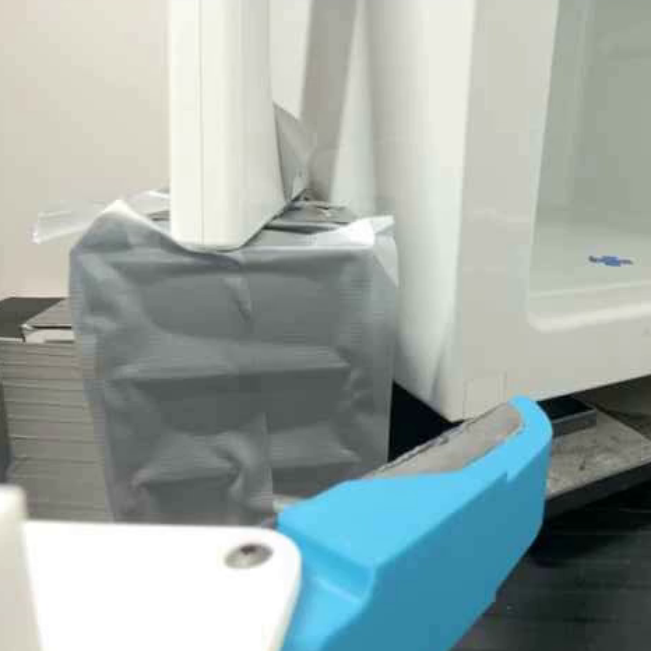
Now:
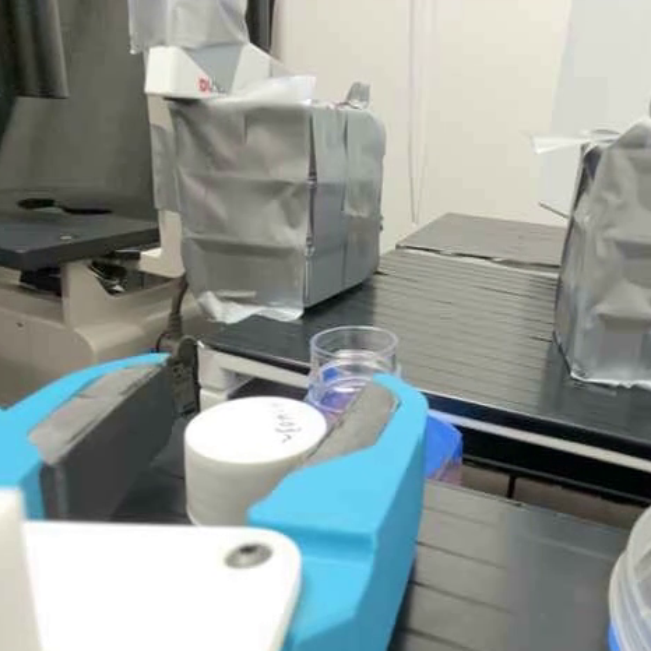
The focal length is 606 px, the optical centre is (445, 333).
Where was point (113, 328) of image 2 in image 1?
out of view
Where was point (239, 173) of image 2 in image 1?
out of view
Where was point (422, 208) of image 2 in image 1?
hidden
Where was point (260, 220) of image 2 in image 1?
out of view
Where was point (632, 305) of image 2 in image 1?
[189, 461]
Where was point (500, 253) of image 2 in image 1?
hidden
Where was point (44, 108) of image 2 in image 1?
out of view
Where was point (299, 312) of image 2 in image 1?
out of view
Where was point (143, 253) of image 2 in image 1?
out of view
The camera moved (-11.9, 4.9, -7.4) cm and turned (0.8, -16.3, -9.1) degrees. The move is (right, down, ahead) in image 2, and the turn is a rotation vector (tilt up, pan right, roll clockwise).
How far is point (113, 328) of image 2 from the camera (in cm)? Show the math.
Match in image 1: out of view, so can't triangulate
Estimated depth ≈ 43.0 cm
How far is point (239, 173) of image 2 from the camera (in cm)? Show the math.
Match in image 1: out of view, so can't triangulate
Estimated depth ≈ 34.3 cm
